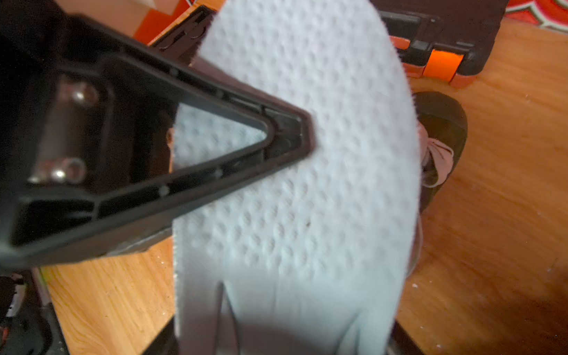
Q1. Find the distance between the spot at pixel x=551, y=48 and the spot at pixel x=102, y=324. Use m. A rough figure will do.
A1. Roughly 0.68 metres.

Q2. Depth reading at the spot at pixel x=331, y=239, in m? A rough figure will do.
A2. Roughly 0.07 metres.

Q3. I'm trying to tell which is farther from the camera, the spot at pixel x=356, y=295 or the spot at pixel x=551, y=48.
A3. The spot at pixel x=551, y=48.

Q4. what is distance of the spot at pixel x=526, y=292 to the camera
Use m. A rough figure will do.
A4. Roughly 0.23 metres.

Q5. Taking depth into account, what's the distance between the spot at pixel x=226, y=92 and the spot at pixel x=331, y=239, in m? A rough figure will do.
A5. Roughly 0.05 metres.

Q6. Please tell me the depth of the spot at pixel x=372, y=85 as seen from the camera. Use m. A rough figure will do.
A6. Roughly 0.07 metres.

